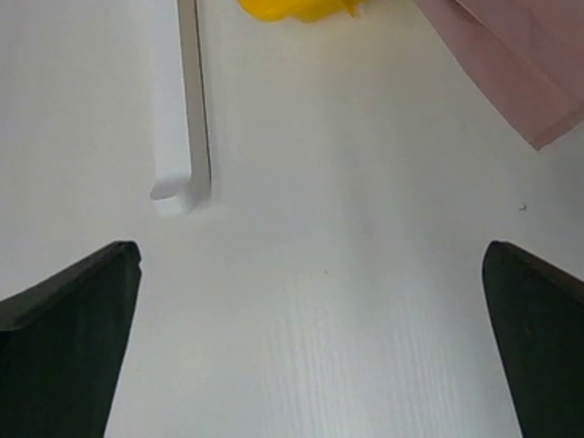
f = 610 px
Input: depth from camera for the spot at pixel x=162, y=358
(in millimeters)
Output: 407 millimeters.
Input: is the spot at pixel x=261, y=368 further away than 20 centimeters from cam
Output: Yep.
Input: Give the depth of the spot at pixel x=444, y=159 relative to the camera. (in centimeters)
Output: 33.8 centimeters.
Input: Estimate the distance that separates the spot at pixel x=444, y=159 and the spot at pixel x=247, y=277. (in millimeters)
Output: 141 millimeters.
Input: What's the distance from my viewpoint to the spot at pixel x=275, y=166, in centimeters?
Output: 37.9 centimeters.
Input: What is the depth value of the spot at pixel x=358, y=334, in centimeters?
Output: 35.5 centimeters.
